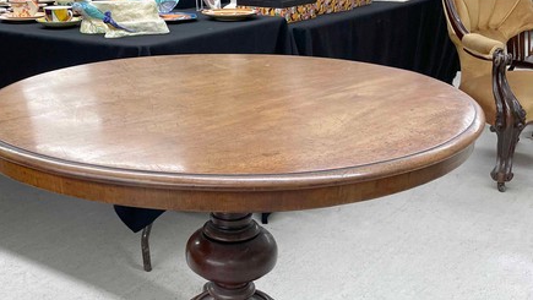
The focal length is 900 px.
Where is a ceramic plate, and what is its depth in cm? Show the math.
Position in the image: (229, 14)
Opposite edges: (201, 12), (255, 14)
Span in the image = √((255 - 201)² + (14 - 12)²) = 54 px
Actual span ≈ 19.4 cm
Depth = focal length · actual span / span in the image = 900 · 19.4 / 54 = 323.3 cm
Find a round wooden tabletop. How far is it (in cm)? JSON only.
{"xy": [226, 132], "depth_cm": 189.4}
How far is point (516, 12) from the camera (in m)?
3.799
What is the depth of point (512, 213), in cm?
333.7
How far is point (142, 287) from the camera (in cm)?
286.6
